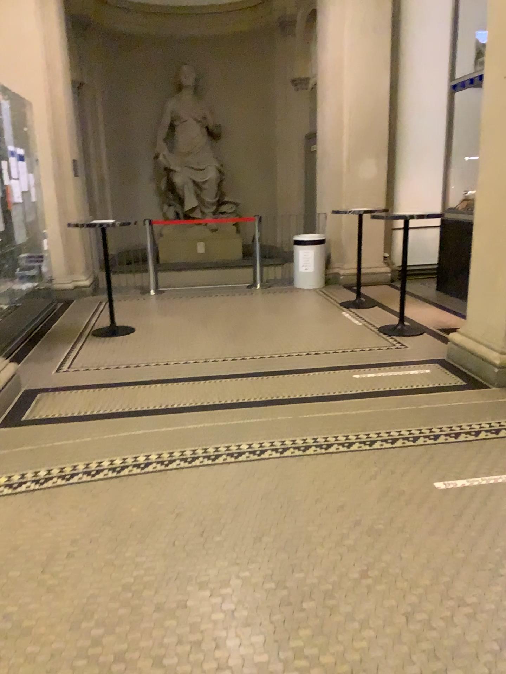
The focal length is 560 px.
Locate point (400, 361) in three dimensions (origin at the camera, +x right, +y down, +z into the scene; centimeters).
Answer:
(116, 24, 438)

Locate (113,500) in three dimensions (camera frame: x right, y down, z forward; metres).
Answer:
(-0.64, 0.79, 2.58)

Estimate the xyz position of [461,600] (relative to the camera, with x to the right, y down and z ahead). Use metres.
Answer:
(0.71, 0.92, 1.91)

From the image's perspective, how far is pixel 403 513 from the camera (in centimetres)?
241

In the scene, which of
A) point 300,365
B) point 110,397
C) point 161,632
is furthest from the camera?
point 300,365

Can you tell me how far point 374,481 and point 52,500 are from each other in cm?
151

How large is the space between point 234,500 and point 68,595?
0.82 m

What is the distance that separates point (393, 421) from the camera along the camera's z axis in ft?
11.0

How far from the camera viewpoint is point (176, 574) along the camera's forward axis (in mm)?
2072

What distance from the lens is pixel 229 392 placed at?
3893 mm

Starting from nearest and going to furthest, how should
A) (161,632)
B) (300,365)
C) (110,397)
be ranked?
(161,632)
(110,397)
(300,365)

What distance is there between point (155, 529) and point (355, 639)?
951 millimetres

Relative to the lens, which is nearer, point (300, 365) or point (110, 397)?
point (110, 397)

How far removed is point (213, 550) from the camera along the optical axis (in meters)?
2.20

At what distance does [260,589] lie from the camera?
1.98 m

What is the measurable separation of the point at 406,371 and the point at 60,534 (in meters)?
2.72

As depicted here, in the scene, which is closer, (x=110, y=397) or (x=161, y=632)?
(x=161, y=632)

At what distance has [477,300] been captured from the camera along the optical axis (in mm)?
4082

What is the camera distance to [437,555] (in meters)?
2.14

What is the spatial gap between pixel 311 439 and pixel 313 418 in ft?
0.97

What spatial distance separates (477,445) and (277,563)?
1.46 metres

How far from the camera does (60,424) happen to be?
11.2 ft
